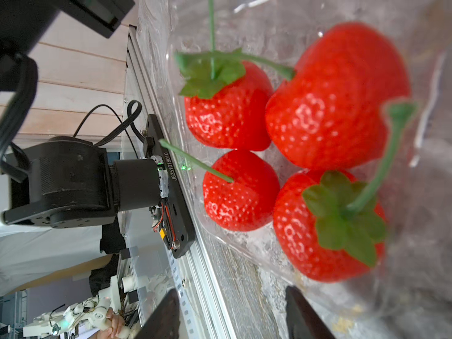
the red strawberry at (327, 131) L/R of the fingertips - Right
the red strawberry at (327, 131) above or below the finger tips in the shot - Above
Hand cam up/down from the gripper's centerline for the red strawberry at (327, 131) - Up
